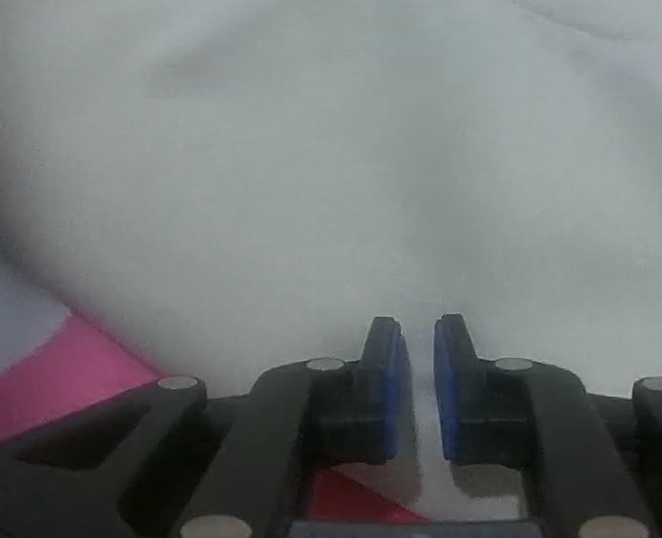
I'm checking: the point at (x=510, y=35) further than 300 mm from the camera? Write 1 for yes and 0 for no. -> 0
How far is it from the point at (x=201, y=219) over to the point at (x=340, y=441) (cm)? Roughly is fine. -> About 9 cm.
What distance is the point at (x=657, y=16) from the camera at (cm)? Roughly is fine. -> The point at (x=657, y=16) sits about 18 cm away.
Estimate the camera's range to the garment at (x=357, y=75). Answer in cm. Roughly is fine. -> Depth: 18 cm.
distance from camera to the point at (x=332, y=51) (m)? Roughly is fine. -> The point at (x=332, y=51) sits about 0.19 m away.
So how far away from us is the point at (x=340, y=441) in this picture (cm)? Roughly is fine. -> Depth: 10 cm.
